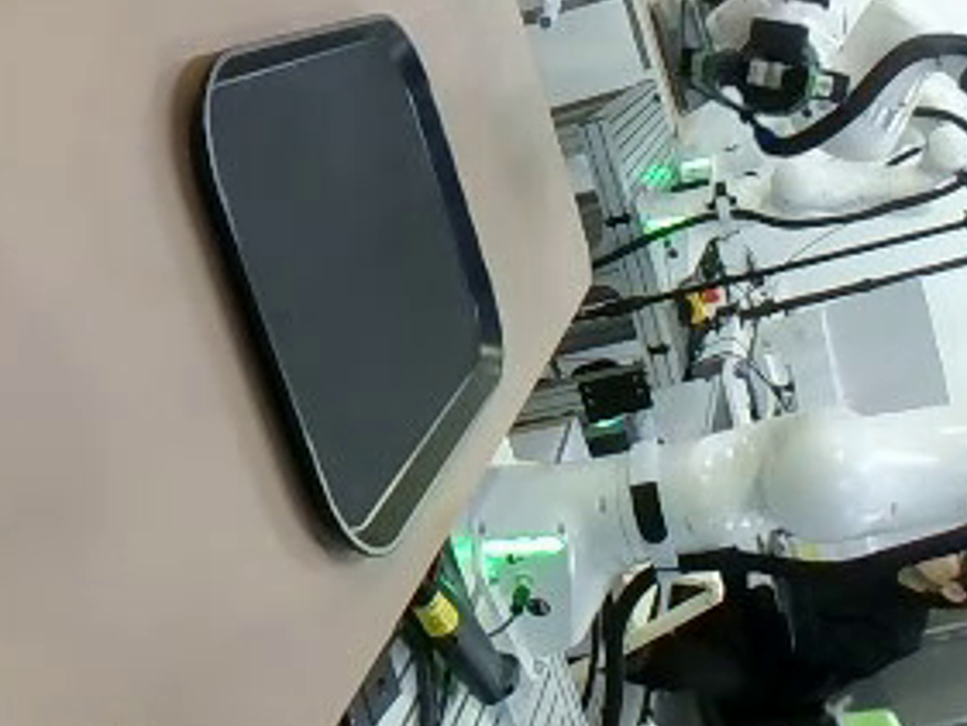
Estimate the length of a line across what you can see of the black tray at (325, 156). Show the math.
True size ≈ 26.3 cm
Edges: (286, 39), (425, 489)
Apparent size = √((425 − 286)² + (489 − 39)²) = 471 px
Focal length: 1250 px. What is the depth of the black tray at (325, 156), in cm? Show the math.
Distance = focal length × true size / apparent size = 1250 × 26.3 / 471 = 69.8 cm
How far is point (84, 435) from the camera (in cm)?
43.2
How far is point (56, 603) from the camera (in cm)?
39.6
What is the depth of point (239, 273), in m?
0.554
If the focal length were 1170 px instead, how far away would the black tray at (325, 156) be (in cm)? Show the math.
Distance = focal length × true size / apparent size = 1170 × 26.3 / 471 = 65.3 cm
